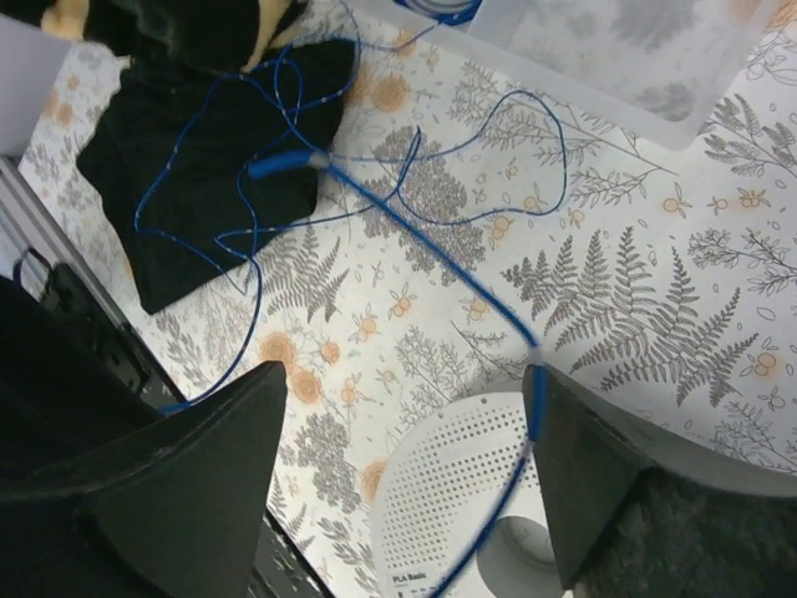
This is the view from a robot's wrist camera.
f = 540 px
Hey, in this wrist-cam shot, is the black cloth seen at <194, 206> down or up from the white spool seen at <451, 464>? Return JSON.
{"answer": "up"}

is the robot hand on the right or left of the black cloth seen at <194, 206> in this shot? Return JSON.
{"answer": "right"}

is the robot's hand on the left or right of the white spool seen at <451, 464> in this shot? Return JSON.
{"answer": "left"}

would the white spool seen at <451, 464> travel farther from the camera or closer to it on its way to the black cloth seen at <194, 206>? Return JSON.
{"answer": "farther"}

